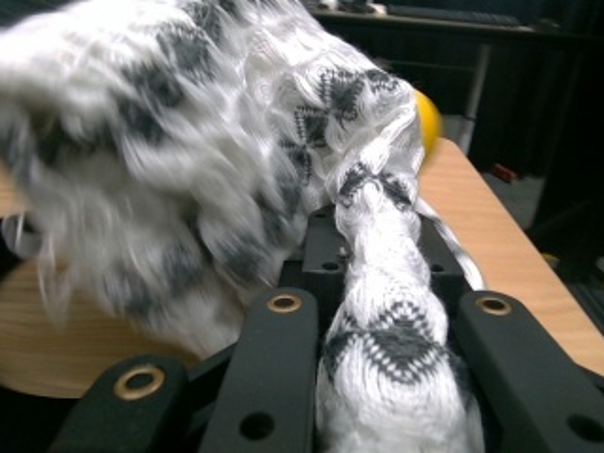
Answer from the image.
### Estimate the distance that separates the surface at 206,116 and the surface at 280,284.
I'd say 5.9 cm.

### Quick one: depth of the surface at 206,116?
It's about 12.2 cm away.

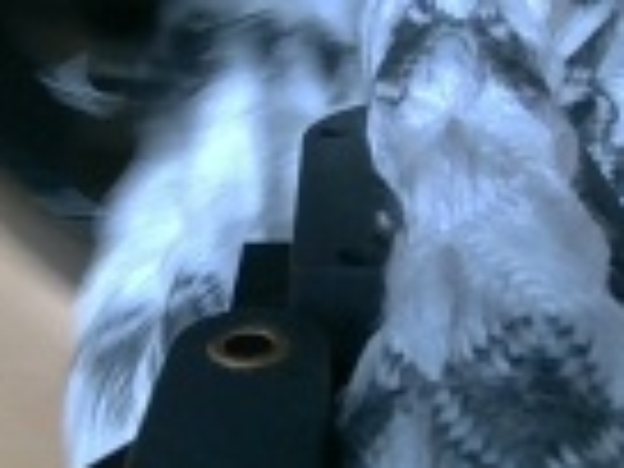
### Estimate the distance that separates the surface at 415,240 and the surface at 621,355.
I'd say 1.8 cm.

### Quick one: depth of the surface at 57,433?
It's about 12.7 cm away.

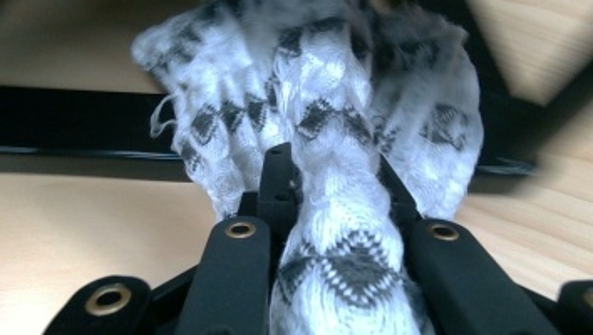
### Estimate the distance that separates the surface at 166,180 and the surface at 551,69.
I'd say 18.2 cm.

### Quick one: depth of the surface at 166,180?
It's about 10.9 cm away.

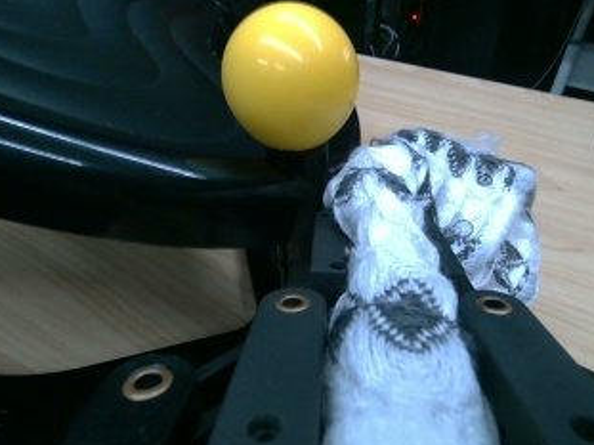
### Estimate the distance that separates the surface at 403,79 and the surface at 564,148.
I'd say 18.4 cm.

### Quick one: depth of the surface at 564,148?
It's about 32.1 cm away.

